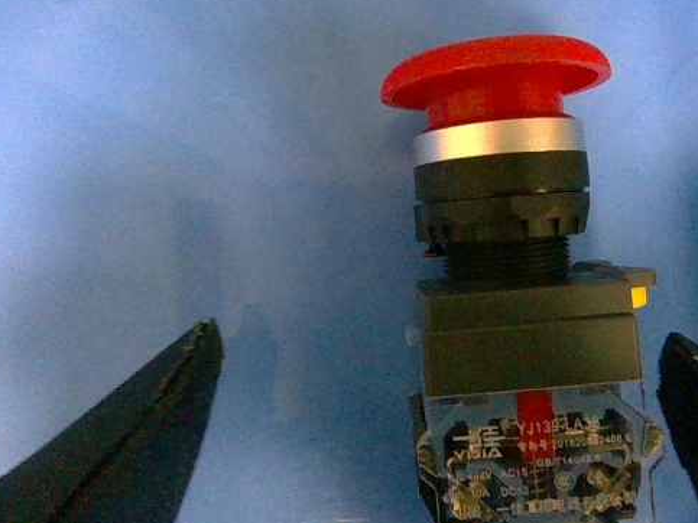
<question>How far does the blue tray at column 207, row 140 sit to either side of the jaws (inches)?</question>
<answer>left: 1.7 inches</answer>
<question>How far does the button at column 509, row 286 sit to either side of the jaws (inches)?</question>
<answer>right: 0.4 inches</answer>
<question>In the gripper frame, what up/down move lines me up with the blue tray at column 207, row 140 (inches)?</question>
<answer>up: 0.8 inches</answer>
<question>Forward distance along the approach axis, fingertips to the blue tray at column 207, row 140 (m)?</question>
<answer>0.033 metres</answer>
